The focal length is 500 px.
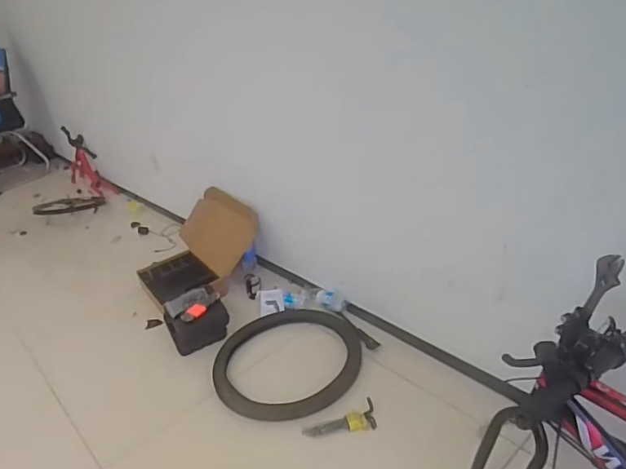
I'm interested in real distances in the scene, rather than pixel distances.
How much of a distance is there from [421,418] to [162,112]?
188.8cm

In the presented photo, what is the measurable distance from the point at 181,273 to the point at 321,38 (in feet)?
3.602

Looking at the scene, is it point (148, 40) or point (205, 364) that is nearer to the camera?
point (205, 364)

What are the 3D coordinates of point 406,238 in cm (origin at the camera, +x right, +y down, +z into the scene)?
(29.4, 1.3, 155.4)

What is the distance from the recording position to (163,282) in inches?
82.08

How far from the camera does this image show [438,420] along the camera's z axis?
1303 mm

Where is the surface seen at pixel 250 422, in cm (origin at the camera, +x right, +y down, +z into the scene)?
(-18.1, 54.2, 143.4)

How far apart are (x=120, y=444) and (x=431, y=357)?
3.086ft

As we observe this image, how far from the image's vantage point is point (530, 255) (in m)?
1.141

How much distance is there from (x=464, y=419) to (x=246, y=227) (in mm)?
1082

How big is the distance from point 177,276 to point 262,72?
2.985 feet

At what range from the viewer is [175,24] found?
7.416 ft

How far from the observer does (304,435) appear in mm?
1375

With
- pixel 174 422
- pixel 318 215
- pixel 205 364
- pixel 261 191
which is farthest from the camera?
pixel 261 191

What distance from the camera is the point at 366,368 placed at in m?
1.546

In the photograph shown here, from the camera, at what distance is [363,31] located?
5.146 feet

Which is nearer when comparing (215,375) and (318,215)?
(215,375)

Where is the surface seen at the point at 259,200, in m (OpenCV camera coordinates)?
(-0.229, -0.146, 2.118)

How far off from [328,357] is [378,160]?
2.175 ft

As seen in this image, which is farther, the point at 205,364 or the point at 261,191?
the point at 261,191

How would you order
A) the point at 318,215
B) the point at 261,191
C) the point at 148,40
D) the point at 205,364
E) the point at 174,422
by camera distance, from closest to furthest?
the point at 174,422
the point at 205,364
the point at 318,215
the point at 261,191
the point at 148,40

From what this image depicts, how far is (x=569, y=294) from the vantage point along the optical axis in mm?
1067

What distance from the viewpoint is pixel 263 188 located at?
82.42 inches
